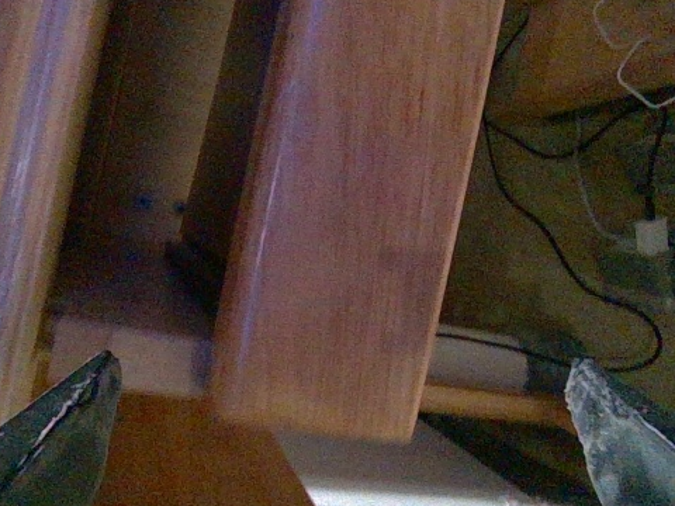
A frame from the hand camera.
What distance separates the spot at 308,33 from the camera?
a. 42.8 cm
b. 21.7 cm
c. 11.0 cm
c
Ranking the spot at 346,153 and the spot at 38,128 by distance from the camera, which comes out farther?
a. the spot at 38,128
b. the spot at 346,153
b
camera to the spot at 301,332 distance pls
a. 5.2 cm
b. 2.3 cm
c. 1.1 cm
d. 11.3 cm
d
